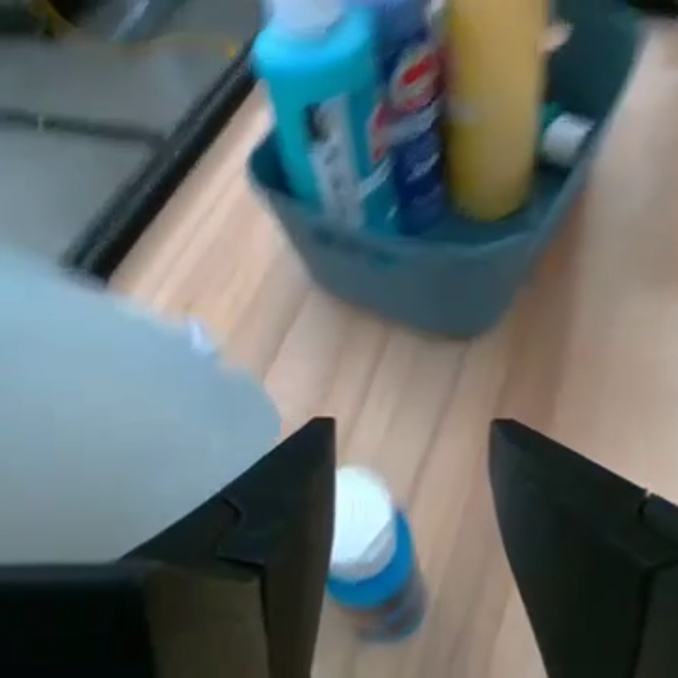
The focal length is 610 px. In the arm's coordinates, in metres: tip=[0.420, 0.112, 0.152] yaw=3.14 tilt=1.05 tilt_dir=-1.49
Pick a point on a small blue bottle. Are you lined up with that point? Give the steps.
Small blue bottle: pixel (375, 582)
Spot straight below the gripper: (449, 657)
Offset right in the image ≈ -0.019 m
Offset up in the image ≈ 0.006 m
Image right, in the arm's axes = (cos(yaw), sin(yaw)) = (cos(3.14), sin(3.14)) = (-1.000, 0.002)
Image up, in the arm's axes = (-sin(yaw), cos(yaw)) = (-0.002, -1.000)
Move = offset right × image right + offset up × image up = -0.019 × (-1.000, 0.002) + 0.006 × (-0.002, -1.000) = (0.019, -0.006) m
Goal = tip + move = (0.420, 0.112) + (0.019, -0.006) = (0.439, 0.106) m
Length of the move = √(0.019² + (-0.006)²) = 0.01992 m
Lined up (within 0.02 m)? 0.01992 < 0.02, so yes
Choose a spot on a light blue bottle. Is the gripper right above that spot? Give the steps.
Light blue bottle: pixel (315, 46)
Spot straight below the gripper: (449, 657)
Offset right in the image ≈ -0.030 m
Offset up in the image ≈ 0.185 m
Image right, in the arm's axes = (cos(yaw), sin(yaw)) = (cos(3.14), sin(3.14)) = (-1.000, 0.002)
Image up, in the arm's axes = (-sin(yaw), cos(yaw)) = (-0.002, -1.000)
Move = offset right × image right + offset up × image up = -0.030 × (-1.000, 0.002) + 0.185 × (-0.002, -1.000) = (0.030, -0.185) m
Goal = tip + move = (0.420, 0.112) + (0.030, -0.185) = (0.450, -0.073) m
Length of the move = √(0.030² + (-0.185)²) = 0.187 m
Lined up (within 0.02 m)? 0.187 ≥ 0.02, so no
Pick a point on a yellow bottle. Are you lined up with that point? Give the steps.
Yellow bottle: pixel (500, 49)
Spot straight below the gripper: (449, 657)
Offset right in the image ≈ 0.048 m
Offset up in the image ≈ 0.224 m
Image right, in the arm's axes = (cos(yaw), sin(yaw)) = (cos(3.14), sin(3.14)) = (-1.000, 0.002)
Image up, in the arm's axes = (-sin(yaw), cos(yaw)) = (-0.002, -1.000)
Move = offset right × image right + offset up × image up = 0.048 × (-1.000, 0.002) + 0.224 × (-0.002, -1.000) = (-0.048, -0.224) m
Goal = tip + move = (0.420, 0.112) + (-0.048, -0.224) = (0.372, -0.112) m
Length of the move = √((-0.048)² + (-0.224)²) = 0.229 m
Lined up (within 0.02 m)? 0.229 ≥ 0.02, so no
